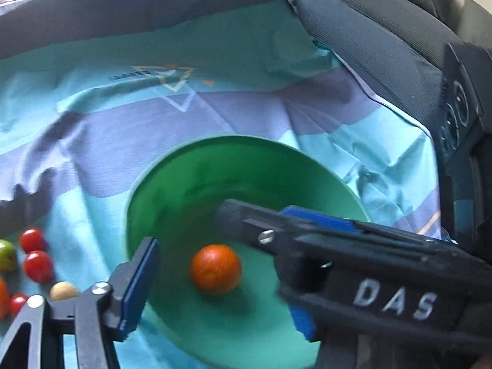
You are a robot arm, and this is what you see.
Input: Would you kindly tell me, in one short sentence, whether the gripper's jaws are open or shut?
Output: The gripper's jaws are open.
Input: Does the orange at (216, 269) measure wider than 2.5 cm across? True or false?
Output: true
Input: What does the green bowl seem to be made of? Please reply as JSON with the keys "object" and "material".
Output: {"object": "green bowl", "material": "plastic"}
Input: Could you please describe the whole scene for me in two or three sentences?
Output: A green bowl holding a round orange item sits on a patterned cloth in teal and blue-purple tones. Several small round items in red, green, orange and pale tan lie to the left of the bowl. Black gripper parts with blue pads reach in from the bottom and right, and dark fabric is visible at the upper right.
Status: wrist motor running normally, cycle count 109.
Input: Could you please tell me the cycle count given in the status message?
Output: 109 cycles
